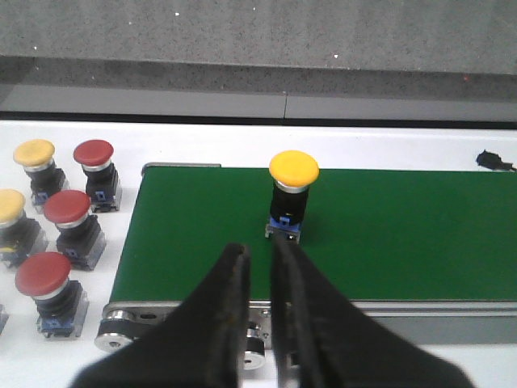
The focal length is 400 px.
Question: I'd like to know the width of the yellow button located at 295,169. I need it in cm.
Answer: Approximately 3.7 cm.

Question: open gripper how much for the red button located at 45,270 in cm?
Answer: 3.8 cm, roughly.

